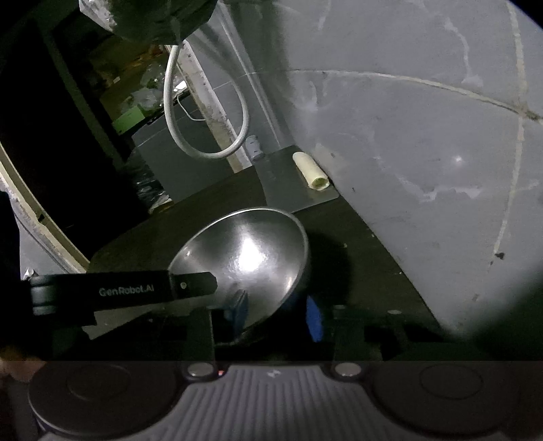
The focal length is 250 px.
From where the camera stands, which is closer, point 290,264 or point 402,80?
point 402,80

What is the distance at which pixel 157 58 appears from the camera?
132.5cm

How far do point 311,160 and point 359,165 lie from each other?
0.136 m

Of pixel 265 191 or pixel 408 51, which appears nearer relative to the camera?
pixel 408 51

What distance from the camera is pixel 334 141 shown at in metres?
0.207

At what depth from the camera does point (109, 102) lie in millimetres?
1392

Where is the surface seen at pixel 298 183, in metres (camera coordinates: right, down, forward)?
(0.029, -0.064, 0.311)

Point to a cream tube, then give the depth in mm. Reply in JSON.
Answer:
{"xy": [312, 169], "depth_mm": 292}

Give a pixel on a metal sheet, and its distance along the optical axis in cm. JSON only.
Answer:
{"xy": [288, 183], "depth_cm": 31.9}

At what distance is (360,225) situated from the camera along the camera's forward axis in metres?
0.227

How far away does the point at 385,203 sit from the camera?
164 mm

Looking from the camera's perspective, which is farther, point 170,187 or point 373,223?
point 170,187

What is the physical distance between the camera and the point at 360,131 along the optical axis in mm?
146

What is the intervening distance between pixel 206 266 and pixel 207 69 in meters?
0.523

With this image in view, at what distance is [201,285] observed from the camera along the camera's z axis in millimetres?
158

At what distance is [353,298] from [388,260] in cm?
4.4

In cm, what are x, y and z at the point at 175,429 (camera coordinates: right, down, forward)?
(-1.9, 3.7, 3.4)

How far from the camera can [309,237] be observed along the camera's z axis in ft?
0.790

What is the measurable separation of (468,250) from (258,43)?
1.088 ft
